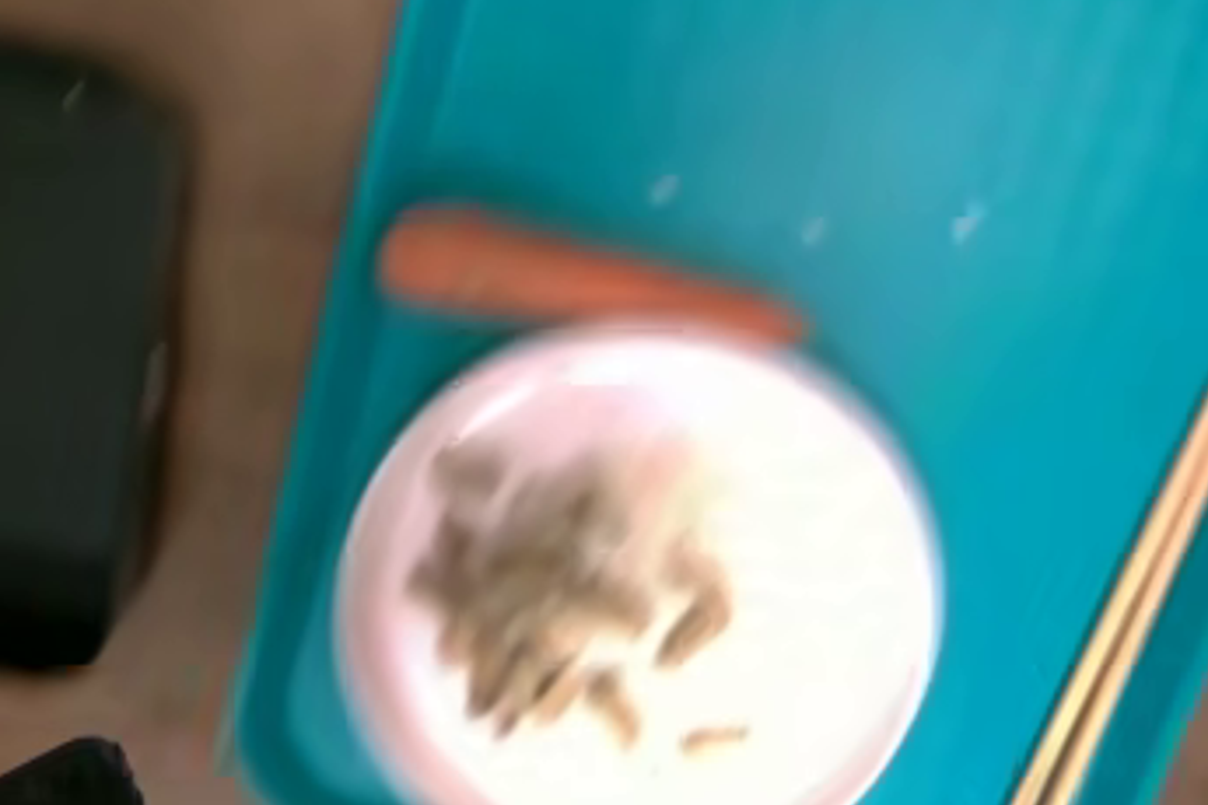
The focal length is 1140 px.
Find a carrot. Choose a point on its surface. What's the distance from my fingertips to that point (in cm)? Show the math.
Where the fingertips would meet: pixel (674, 804), depth ≈ 9.5 cm
Carrot: pixel (467, 264), depth ≈ 32.7 cm
Ahead = object depth − fingertip depth = 32.7 − 9.5 = 23.2 cm
Right of the fingertips ≈ -6.2 cm
Down from the fingertips ≈ -7.3 cm
Distance = √(ahead² + right² + down²) = √(23.2² + (-6.2)² + (-7.3)²) = 25.1 cm
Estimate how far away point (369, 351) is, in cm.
35.3
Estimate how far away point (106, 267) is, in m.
0.347
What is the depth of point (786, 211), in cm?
35.1
